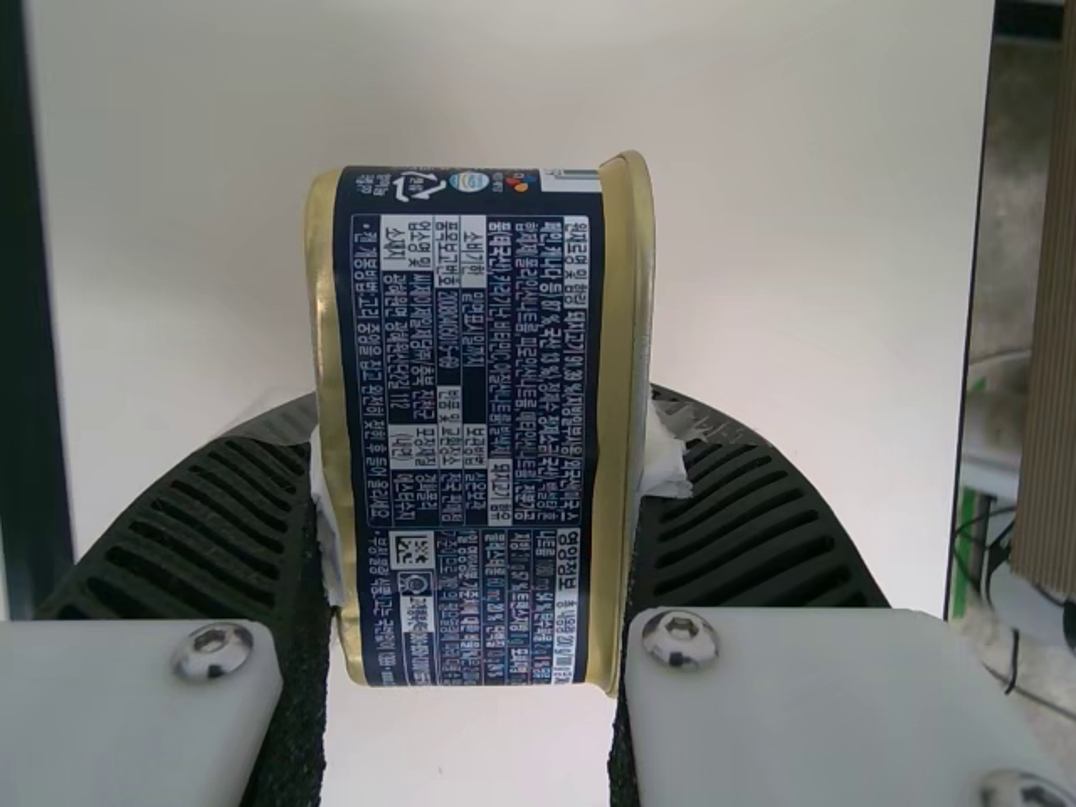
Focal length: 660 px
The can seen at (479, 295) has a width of 44 millimetres.
